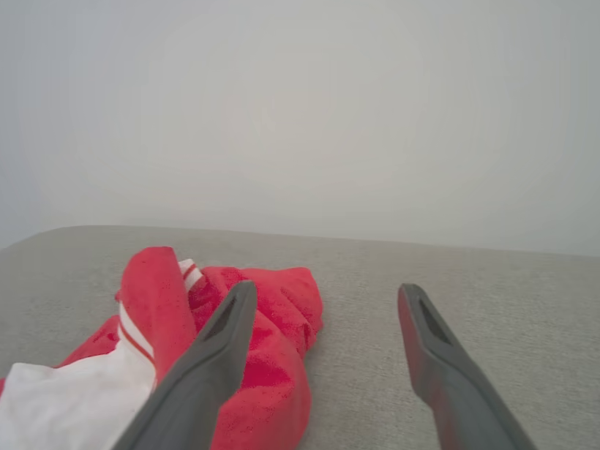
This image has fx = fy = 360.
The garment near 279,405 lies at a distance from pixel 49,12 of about 72.4 centimeters.
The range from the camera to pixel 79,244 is 53.8 centimeters.
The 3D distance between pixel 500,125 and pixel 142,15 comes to 53.0 centimeters.
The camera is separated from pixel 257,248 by 44.3 centimeters.
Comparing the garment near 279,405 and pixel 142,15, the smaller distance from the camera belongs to the garment near 279,405.
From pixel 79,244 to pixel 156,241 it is 13.0 centimeters.
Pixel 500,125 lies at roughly 45.6 centimeters from the camera.
